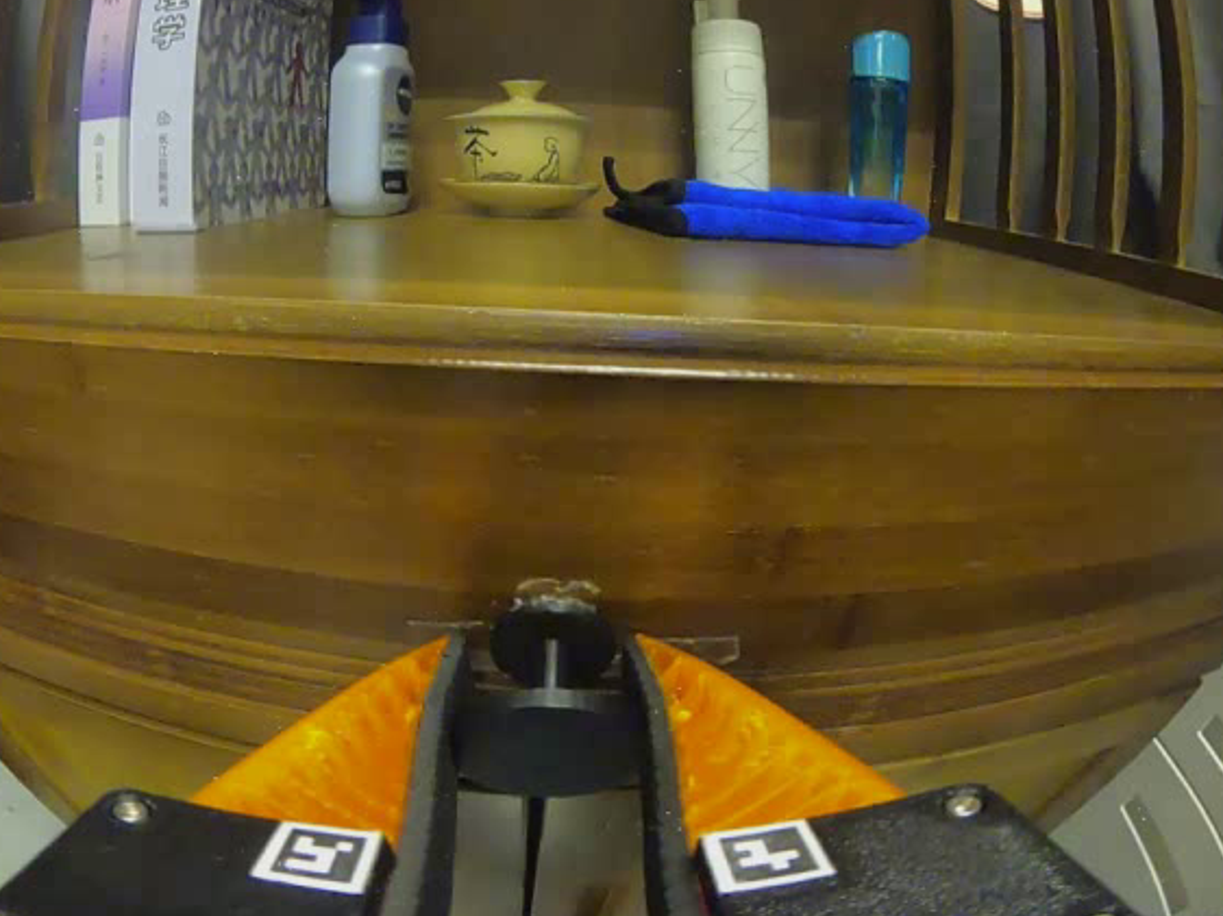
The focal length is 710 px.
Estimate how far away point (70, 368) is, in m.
0.139
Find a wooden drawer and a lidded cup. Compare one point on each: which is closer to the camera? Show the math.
Wooden drawer: pixel (177, 527), depth ~ 14.7 cm
Lidded cup: pixel (516, 135), depth ~ 33.7 cm
Depths: 14.7 < 33.7
Closer to the camera: wooden drawer
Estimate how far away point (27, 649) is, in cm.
16.1
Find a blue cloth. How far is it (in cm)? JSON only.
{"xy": [773, 209], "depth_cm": 30.6}
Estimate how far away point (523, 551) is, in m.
0.146
